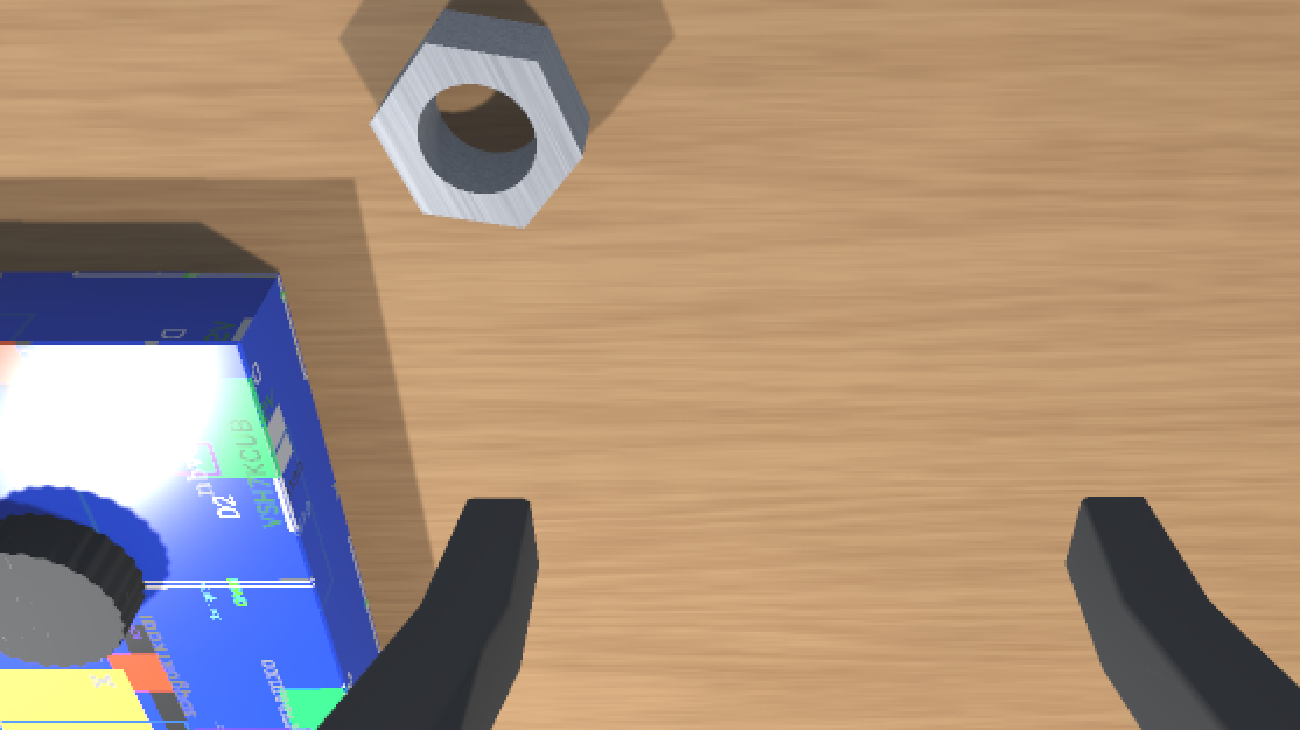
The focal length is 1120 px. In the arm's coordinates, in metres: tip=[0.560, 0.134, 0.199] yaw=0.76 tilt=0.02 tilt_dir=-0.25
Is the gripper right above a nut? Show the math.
Nut: at (463, 166)
Where the gripper would land: (757, 77)
Gap right in the picture ≈ -0.065 m
Gap up in the picture ≈ -0.017 m
Picture right, in the arm's axes = (cos(yaw), sin(yaw)) = (cos(0.76), sin(0.76)) = (0.725, 0.689)
Picture up, in the arm's axes = (-sin(yaw), cos(yaw)) = (-0.689, 0.725)
Move = gap right × picture right + gap up × picture up = -0.065 × (0.725, 0.689) + (-0.017) × (-0.689, 0.725) = (-0.035, -0.057) m
Goal = tip + move = (0.560, 0.134) + (-0.035, -0.057) = (0.525, 0.077) m
Distance to move = √((-0.035)² + (-0.057)²) = 0.067 m
Lined up (within 0.02 m)? 0.067 ≥ 0.02, so no
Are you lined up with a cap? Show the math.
Cap: at (52, 591)
Where the gripper would land: (757, 77)
Gap right in the picture ≈ -0.177 m
Gap up in the picture ≈ -0.116 m
Picture right, in the arm's axes = (cos(yaw), sin(yaw)) = (cos(0.76), sin(0.76)) = (0.725, 0.689)
Picture up, in the arm's axes = (-sin(yaw), cos(yaw)) = (-0.689, 0.725)
Move = gap right × picture right + gap up × picture up = -0.177 × (0.725, 0.689) + (-0.116) × (-0.689, 0.725) = (-0.048, -0.206) m
Goal = tip + move = (0.560, 0.134) + (-0.048, -0.206) = (0.512, -0.072) m
Distance to move = √((-0.048)² + (-0.206)²) = 0.212 m
Lined up (within 0.02 m)? 0.212 ≥ 0.02, so no
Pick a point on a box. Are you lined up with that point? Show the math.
Box: at (187, 495)
Where the gripper would land: (757, 77)
Gap right in the picture ≈ -0.143 m
Gap up in the picture ≈ -0.096 m
Picture right, in the arm's axes = (cos(yaw), sin(yaw)) = (cos(0.76), sin(0.76)) = (0.725, 0.689)
Picture up, in the arm's axes = (-sin(yaw), cos(yaw)) = (-0.689, 0.725)
Move = gap right × picture right + gap up × picture up = -0.143 × (0.725, 0.689) + (-0.096) × (-0.689, 0.725) = (-0.038, -0.168) m
Goal = tip + move = (0.560, 0.134) + (-0.038, -0.168) = (0.522, -0.034) m
Distance to move = √((-0.038)² + (-0.168)²) = 0.172 m
Lined up (within 0.02 m)? 0.172 ≥ 0.02, so no
